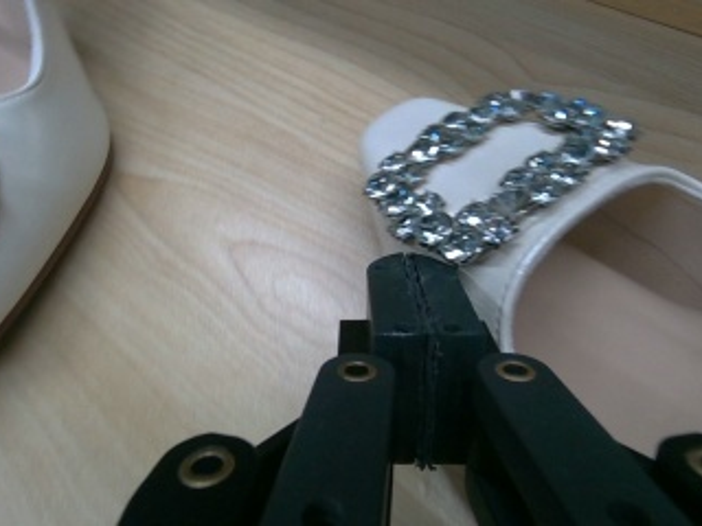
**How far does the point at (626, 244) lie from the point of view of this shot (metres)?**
0.136 metres

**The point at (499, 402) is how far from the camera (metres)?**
0.065 metres

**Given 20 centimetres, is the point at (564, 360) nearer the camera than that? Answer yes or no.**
Yes

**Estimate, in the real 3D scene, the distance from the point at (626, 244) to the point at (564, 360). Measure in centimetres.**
4.1 centimetres

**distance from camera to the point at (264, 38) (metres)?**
0.204 metres

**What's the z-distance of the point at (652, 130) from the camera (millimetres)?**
159 millimetres

